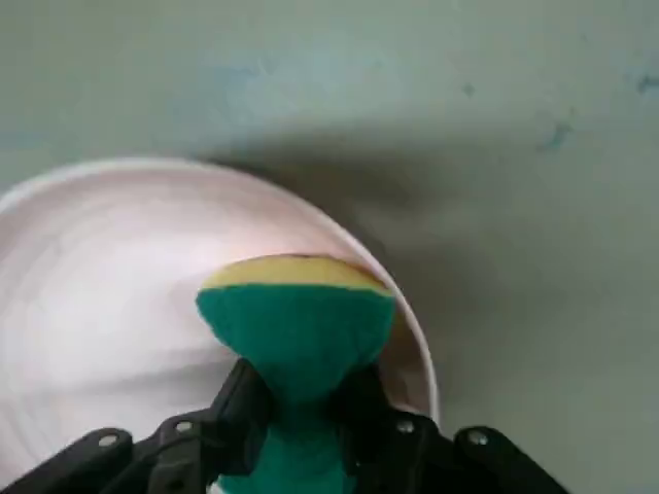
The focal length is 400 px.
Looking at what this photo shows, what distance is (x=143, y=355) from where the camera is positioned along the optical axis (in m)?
0.167

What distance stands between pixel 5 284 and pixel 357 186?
141 millimetres

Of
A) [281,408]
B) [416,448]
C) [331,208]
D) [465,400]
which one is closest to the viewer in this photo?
[416,448]

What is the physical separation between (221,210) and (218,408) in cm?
6.8

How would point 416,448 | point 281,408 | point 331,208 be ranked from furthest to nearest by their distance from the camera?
point 331,208 > point 281,408 > point 416,448

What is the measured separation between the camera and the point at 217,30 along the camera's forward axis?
0.136 metres

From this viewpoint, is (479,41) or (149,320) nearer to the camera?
(479,41)

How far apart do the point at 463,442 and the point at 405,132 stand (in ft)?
0.332

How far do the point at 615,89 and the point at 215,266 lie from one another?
0.157 meters

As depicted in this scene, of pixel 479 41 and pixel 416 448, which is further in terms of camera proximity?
pixel 479 41

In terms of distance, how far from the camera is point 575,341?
0.164m

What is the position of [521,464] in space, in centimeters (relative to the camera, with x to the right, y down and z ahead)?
(4.2, 4.7, 8.7)

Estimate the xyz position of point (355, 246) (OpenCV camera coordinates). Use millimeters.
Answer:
(8, -2, 134)

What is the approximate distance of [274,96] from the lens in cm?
14.1

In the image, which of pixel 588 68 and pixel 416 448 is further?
pixel 588 68

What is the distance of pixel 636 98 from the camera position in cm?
13.8

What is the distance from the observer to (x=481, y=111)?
0.461ft

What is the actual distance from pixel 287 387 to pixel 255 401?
1.5cm

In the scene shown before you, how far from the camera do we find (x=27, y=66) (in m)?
0.141

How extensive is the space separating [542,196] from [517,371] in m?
0.075

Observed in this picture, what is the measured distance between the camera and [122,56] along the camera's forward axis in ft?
0.455

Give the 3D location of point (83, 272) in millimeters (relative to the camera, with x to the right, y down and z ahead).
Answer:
(-98, 8, 156)

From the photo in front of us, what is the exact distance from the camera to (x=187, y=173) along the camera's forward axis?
134 mm
